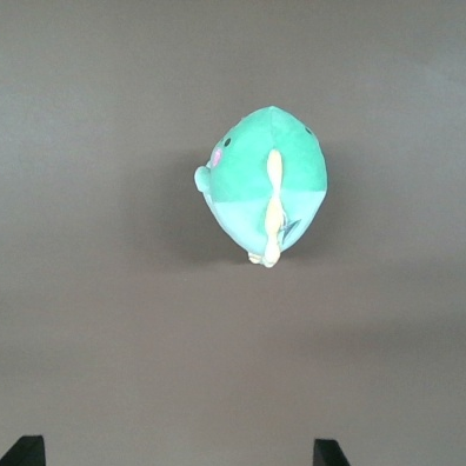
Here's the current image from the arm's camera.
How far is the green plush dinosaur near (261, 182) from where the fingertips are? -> Estimated at 25.3 centimeters.
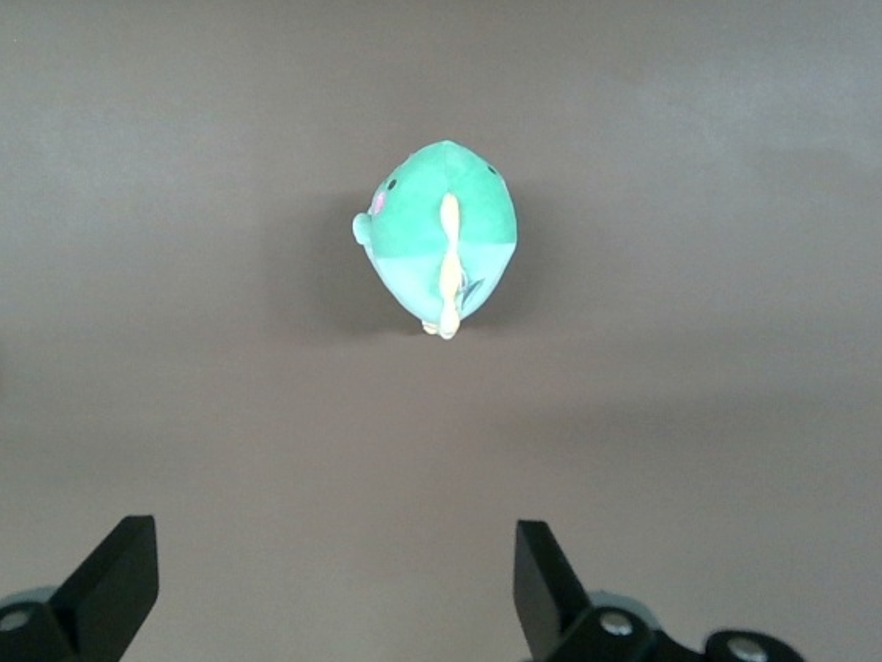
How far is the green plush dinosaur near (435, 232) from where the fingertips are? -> Estimated at 26.3 centimeters.
